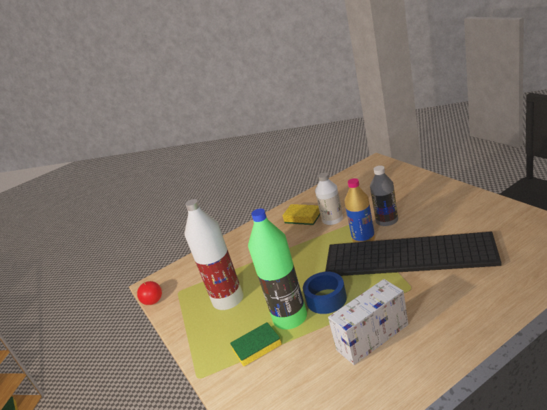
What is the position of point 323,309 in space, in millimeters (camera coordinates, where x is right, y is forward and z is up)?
(120, 1207, -253)

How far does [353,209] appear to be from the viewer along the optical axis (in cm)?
135.5

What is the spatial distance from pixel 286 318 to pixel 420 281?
0.345m

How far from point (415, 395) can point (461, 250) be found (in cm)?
44.7

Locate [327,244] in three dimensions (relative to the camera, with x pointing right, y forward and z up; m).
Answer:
(0.157, 1.457, -0.115)

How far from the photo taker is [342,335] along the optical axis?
1.041 meters

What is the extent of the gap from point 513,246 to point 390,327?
1.384 feet

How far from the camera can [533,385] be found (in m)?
0.636

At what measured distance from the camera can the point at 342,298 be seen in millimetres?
1215

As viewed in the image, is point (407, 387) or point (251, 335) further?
point (251, 335)

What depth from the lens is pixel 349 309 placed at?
106.1 cm

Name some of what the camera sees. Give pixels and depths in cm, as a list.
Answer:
- sponge (256,344): 114.9 cm
- bottle (212,257): 123.4 cm

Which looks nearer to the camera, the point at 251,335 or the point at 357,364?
the point at 357,364

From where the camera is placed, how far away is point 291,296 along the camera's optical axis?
115.7cm

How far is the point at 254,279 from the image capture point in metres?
1.400

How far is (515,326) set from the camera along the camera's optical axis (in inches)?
41.28

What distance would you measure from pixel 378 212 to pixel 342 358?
505 millimetres

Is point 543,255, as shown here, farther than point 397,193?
No
